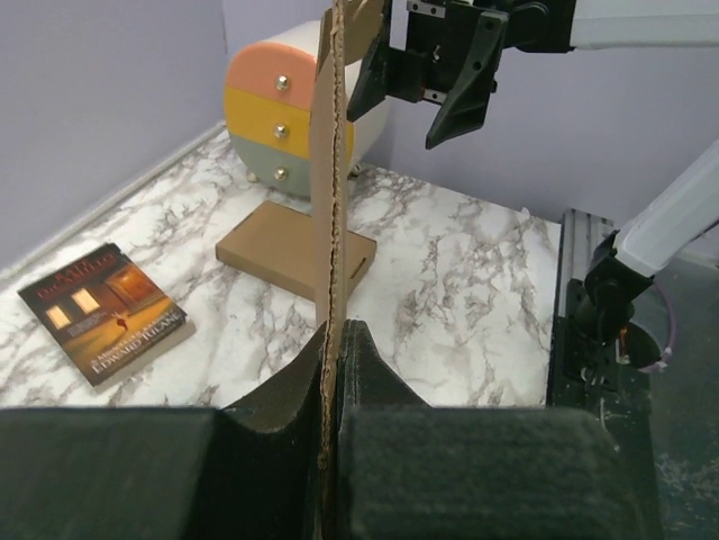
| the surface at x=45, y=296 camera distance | 556 millimetres. |
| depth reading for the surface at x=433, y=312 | 638 millimetres. |
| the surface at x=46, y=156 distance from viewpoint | 609 millimetres. |
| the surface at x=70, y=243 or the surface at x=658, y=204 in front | The surface at x=658, y=204. |
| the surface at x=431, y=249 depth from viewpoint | 736 millimetres. |
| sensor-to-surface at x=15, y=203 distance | 590 millimetres. |
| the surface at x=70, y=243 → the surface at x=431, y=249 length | 556 millimetres. |
